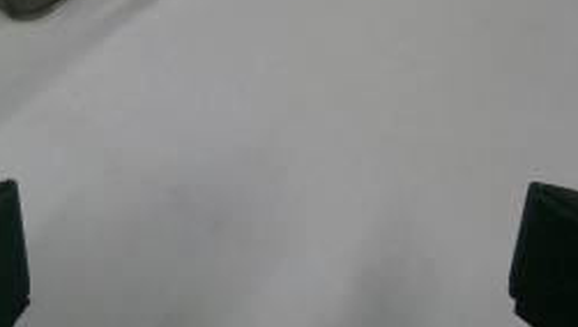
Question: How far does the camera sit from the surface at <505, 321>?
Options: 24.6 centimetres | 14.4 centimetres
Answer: 14.4 centimetres

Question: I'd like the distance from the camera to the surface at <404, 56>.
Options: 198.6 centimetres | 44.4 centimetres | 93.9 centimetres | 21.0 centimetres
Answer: 21.0 centimetres

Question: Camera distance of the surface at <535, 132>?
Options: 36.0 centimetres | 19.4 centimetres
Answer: 19.4 centimetres

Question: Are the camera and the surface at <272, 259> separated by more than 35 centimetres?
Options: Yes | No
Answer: No

